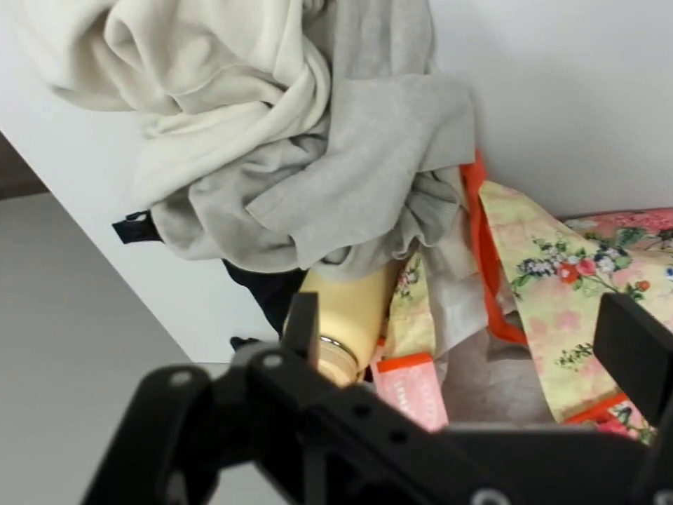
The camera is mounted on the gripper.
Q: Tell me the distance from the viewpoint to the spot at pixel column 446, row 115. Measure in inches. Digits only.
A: 15.9
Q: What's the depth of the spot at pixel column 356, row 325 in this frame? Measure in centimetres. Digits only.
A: 45.9
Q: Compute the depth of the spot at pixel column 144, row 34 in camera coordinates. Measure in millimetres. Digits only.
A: 359
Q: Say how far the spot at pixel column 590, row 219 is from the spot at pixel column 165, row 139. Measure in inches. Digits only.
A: 16.4
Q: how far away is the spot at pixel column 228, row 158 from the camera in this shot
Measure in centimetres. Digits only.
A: 41.2
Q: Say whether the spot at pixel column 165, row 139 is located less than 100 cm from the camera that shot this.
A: yes
